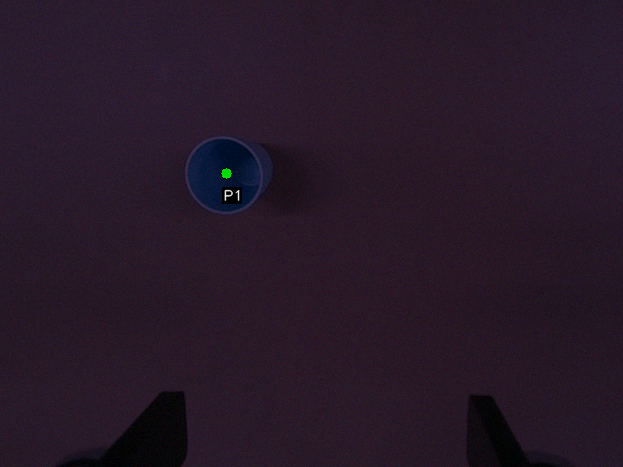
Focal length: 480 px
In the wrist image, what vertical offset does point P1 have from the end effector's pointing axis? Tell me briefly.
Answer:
About 0.078 metres up.
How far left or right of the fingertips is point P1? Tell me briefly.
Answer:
Something like 0.146 metres left.
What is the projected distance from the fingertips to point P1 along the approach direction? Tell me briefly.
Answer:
0.416 metres more.
